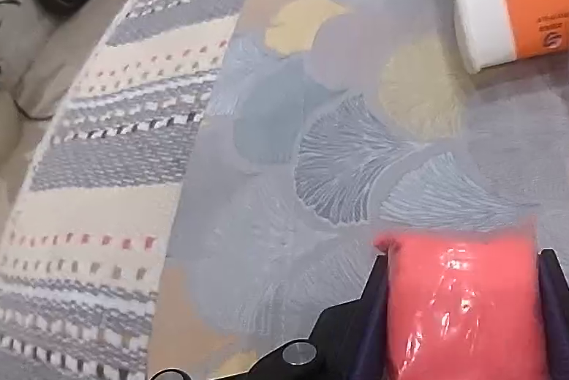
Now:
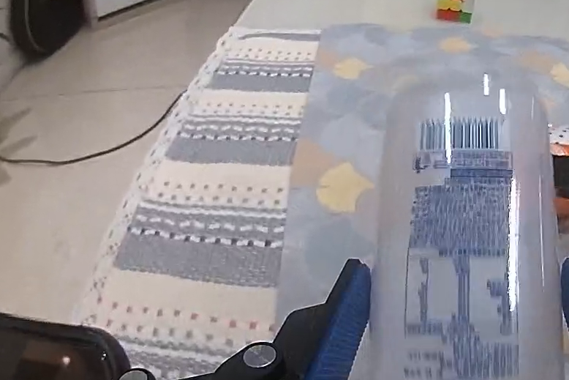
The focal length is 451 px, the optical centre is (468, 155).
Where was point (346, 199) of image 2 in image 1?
[302, 35]
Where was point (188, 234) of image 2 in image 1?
[106, 128]
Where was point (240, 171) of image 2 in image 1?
[182, 35]
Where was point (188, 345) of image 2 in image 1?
[72, 283]
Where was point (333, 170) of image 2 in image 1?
[293, 3]
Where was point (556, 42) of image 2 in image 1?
out of view
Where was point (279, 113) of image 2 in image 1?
out of view
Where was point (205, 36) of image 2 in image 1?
out of view
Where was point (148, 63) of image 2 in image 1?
out of view
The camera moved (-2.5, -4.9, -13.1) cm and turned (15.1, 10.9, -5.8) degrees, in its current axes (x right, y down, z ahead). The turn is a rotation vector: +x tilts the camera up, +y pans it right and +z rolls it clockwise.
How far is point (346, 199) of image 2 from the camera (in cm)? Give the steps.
Same point in image 1: (302, 35)
Lens distortion: too large to triangulate
Estimated depth ≈ 32.9 cm
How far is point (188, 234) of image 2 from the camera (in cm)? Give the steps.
Same point in image 1: (106, 128)
Lens distortion: too large to triangulate
Estimated depth ≈ 27.5 cm
